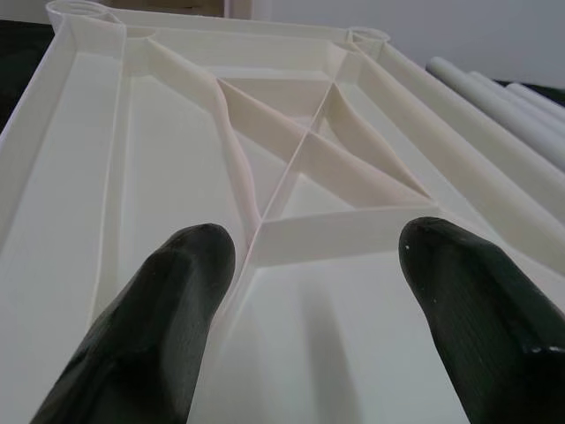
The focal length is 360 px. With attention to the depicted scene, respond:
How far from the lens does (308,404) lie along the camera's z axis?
0.419 ft

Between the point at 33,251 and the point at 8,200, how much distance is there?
1.26 inches

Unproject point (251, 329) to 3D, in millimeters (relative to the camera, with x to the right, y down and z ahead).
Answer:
(-13, 47, 141)

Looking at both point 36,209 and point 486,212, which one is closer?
point 36,209

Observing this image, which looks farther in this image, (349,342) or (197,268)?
(349,342)

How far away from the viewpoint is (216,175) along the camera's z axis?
0.203 metres

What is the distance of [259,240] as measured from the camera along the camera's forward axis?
0.166 m

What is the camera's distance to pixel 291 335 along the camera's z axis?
14.3 cm

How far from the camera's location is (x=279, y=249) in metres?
0.169

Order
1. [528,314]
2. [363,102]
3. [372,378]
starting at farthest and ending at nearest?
1. [363,102]
2. [372,378]
3. [528,314]

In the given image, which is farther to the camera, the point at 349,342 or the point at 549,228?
the point at 549,228

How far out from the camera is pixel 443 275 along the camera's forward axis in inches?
3.06

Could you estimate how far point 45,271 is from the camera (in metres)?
0.134

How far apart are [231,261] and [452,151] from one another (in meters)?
0.204

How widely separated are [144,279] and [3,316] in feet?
0.286

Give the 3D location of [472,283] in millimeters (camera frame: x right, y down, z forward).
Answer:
(35, 14, 67)

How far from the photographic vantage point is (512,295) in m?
0.061

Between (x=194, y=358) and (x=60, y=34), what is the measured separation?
0.851ft

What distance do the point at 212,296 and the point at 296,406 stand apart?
66 mm

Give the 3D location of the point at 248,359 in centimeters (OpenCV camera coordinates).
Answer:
(-1.3, 5.5, 13.2)

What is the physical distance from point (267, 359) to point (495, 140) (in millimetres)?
211

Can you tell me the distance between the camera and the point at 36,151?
179mm

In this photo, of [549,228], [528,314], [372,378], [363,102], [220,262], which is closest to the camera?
[528,314]
